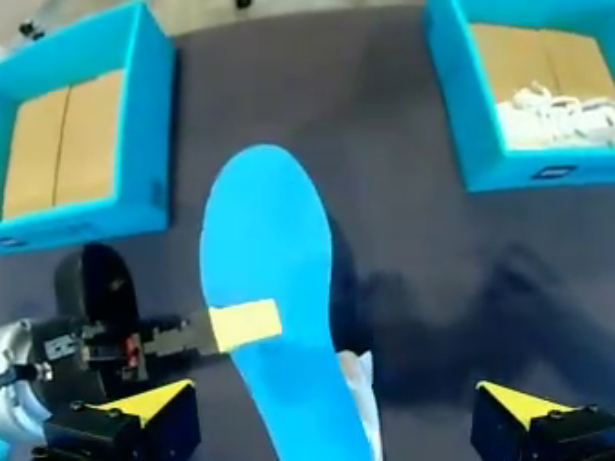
What's the depth to pixel column 4, row 266?
Answer: approximately 529 mm
Distance to pixel column 15, row 286 exceeds distance to pixel column 134, row 4 by how much?
Answer: approximately 93 mm
how far between the insole at column 269, row 229 and pixel column 337, row 370
Answer: approximately 100 mm
